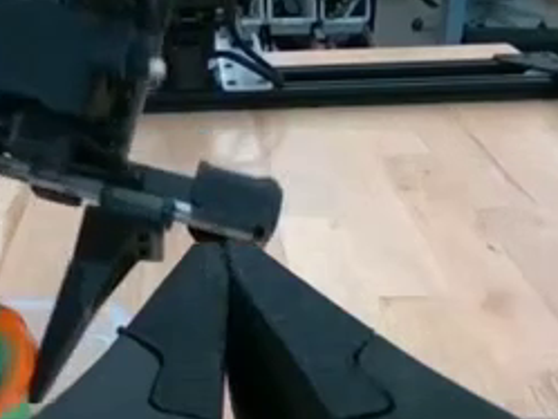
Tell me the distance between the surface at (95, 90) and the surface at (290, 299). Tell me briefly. 16.4 cm or so.
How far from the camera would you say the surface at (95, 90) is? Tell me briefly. Close to 22.9 cm.
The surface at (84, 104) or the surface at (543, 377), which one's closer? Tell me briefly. Looks like the surface at (84, 104).
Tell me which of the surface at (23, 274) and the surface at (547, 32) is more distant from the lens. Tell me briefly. That would be the surface at (547, 32).
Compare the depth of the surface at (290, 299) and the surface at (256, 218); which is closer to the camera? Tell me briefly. The surface at (290, 299), I think.
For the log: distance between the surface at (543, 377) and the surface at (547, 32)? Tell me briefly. About 274.4 cm.
